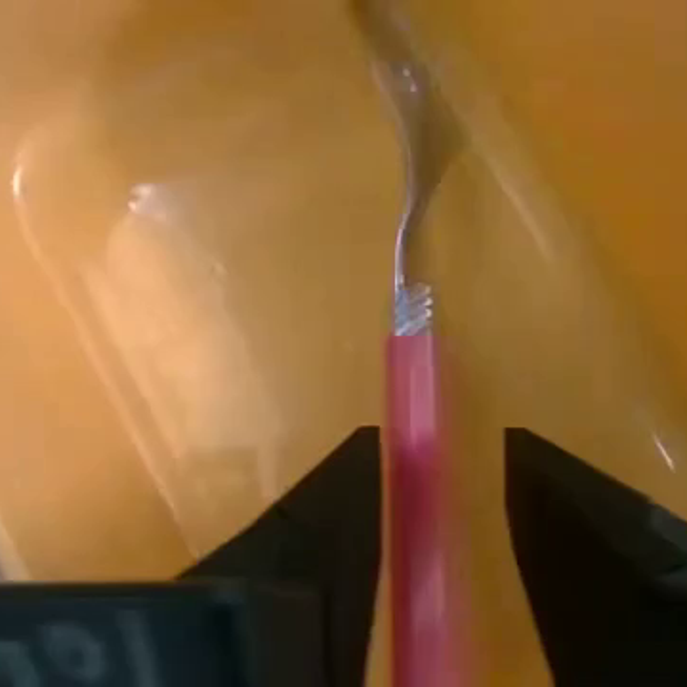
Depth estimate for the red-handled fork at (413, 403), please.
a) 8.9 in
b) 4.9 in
b
